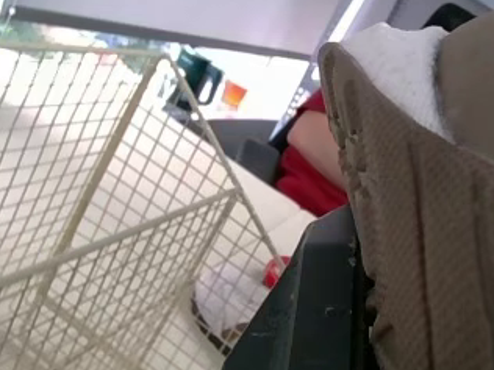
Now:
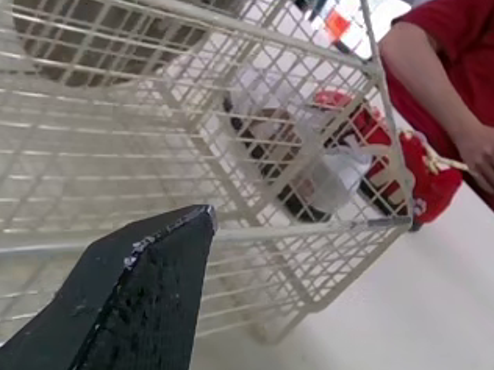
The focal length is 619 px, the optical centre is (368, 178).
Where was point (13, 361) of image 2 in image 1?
on the gripper
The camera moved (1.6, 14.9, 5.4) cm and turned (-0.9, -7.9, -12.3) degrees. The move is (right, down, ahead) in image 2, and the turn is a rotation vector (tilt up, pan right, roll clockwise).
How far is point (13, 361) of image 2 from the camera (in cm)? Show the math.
Same point in image 1: it moves with the camera, so can't triangulate
Depth ≈ 6.0 cm
